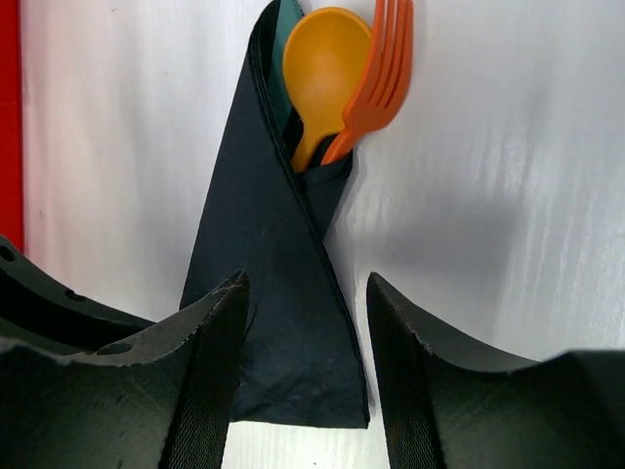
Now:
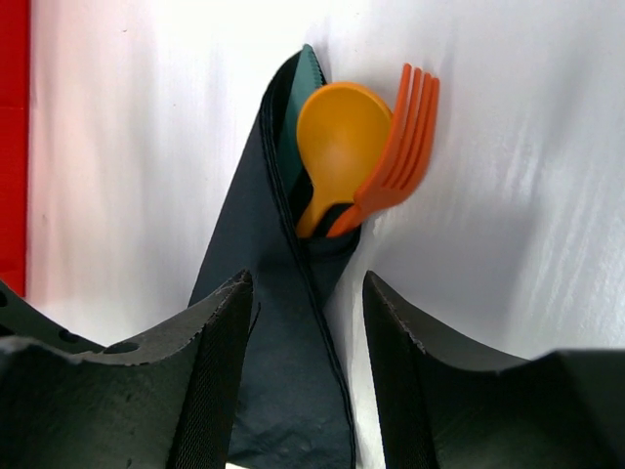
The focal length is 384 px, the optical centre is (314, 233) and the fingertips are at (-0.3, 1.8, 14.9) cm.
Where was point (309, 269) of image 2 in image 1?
[307, 199]
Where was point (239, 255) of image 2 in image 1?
[238, 196]
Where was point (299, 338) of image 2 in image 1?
[302, 275]
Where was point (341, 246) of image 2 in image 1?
[335, 172]
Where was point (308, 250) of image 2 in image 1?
[304, 181]
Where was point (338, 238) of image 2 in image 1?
[332, 165]
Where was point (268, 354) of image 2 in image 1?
[272, 297]
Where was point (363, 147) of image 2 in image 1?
[347, 69]
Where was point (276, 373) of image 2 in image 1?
[282, 318]
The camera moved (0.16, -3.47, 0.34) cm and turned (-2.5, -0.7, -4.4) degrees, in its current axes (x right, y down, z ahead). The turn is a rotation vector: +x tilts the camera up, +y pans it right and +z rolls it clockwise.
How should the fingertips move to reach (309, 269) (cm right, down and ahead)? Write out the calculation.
In image 1: (307, 199)
Lens distortion: small
Corrected for the turn = (307, 199) rotated by (2.5, 0.7, 4.4) degrees = (315, 182)
Disparity in y = 182 - 269 = -87 px
Pixels from centre = 182 - 233 = -51 px
Depth = (focal length * move down - pixels from centre * move ahead) / disparity = (384 * (-3.47) - (-51) * 0.34) / (-87) = (-1332.48 - (-17.34)) / (-87) = -1315.14 / (-87) = 15.1 cm
Right of the camera = (x - centre x) * depth / focal length = (309 - 314) * 15.1 / 384 = -0.2 cm
Down from the camera = (y - centre y) * depth / focal length = (269 - 233) * 15.1 / 384 = 1.4 cm
Offset = (right, down, depth) - fingertips = (-0.2, 1.4, 15.1) - (-0.3, 1.8, 14.9) = (0.1, -0.4, 0.2) cm
Between the fingers? yes
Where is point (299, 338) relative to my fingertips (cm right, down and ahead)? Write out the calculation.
In image 1: (302, 275)
Lens distortion: small
Corrected for the turn = (302, 275) rotated by (2.5, 0.7, 4.4) degrees = (304, 257)
Disparity in y = 257 - 338 = -81 px
Pixels from centre = 257 - 233 = 24 px
Depth = (focal length * move down - pixels from centre * move ahead) / disparity = (384 * (-3.47) - 24 * 0.34) / (-81) = (-1332.48 - 8.16) / (-81) = -1340.64 / (-81) = 16.6 cm
Right of the camera = (x - centre x) * depth / focal length = (299 - 314) * 16.6 / 384 = -0.6 cm
Down from the camera = (y - centre y) * depth / focal length = (338 - 233) * 16.6 / 384 = 4.5 cm
Offset = (right, down, depth) - fingertips = (-0.6, 4.5, 16.6) - (-0.3, 1.8, 14.9) = (-0.3, 2.7, 1.7) cm
Between the fingers? no
